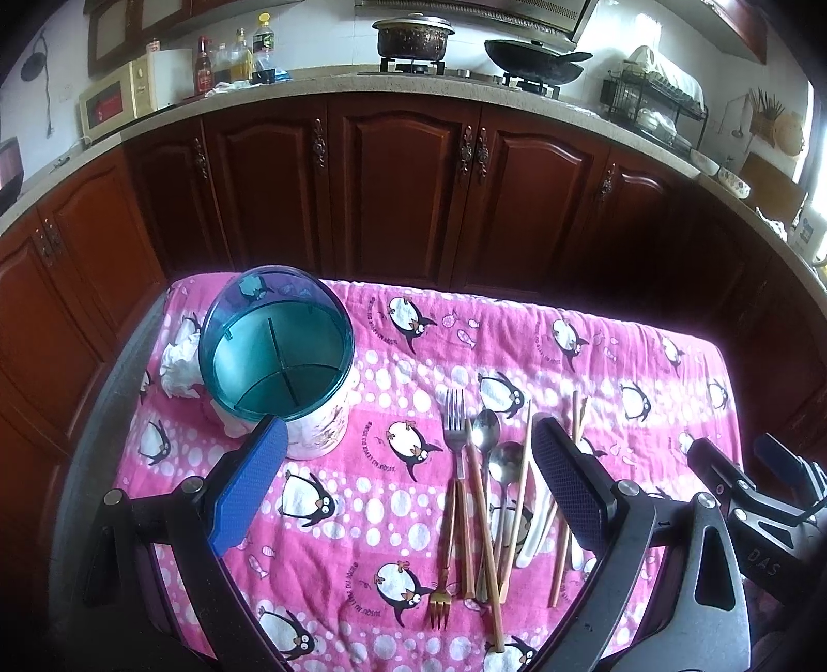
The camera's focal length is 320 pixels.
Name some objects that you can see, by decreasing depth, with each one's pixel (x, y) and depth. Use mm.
1. wooden chopstick: [579, 410]; 330 mm
2. silver fork: [454, 416]; 323 mm
3. metal spoon: [486, 430]; 310 mm
4. metal spoon: [506, 458]; 289 mm
5. crumpled white tissue: [179, 370]; 285 mm
6. crumpled white tissue: [234, 427]; 272 mm
7. metal spoon: [577, 555]; 219 mm
8. wooden chopstick: [490, 569]; 214 mm
9. gold fork: [440, 600]; 198 mm

